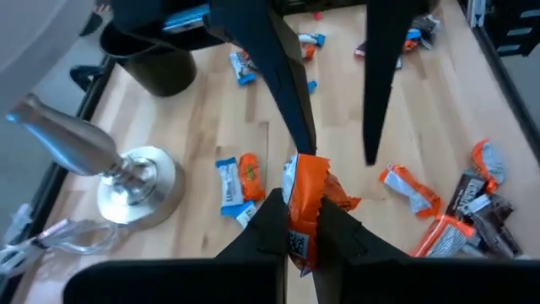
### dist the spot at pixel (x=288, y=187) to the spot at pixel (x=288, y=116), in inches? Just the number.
1.5

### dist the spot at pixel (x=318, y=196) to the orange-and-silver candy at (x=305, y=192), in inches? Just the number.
0.2

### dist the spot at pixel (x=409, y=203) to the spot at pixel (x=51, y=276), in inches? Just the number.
20.3

